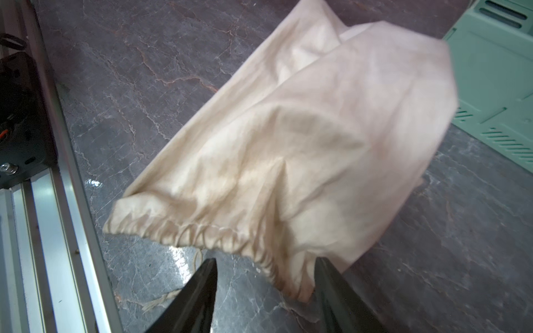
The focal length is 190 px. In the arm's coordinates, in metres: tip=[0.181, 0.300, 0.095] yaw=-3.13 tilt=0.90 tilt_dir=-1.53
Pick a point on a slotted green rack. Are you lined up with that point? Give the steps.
Slotted green rack: at (484, 28)
Going straight down, the gripper lands at: (264, 269)
Error right in the image ≈ 0.186 m
Error up in the image ≈ 0.170 m
Image right, in the arm's axes = (cos(yaw), sin(yaw)) = (cos(-3.13), sin(-3.13)) = (-1.000, -0.012)
Image up, in the arm's axes = (-sin(yaw), cos(yaw)) = (0.012, -1.000)
Move = error right × image right + error up × image up = 0.186 × (-1.000, -0.012) + 0.170 × (0.012, -1.000) = (-0.184, -0.172) m
Goal = tip + move = (0.181, 0.300) + (-0.184, -0.172) = (-0.003, 0.128) m
Length of the move = √((-0.184)² + (-0.172)²) = 0.252 m
Lined up (within 0.02 m)? 0.252 ≥ 0.02, so no
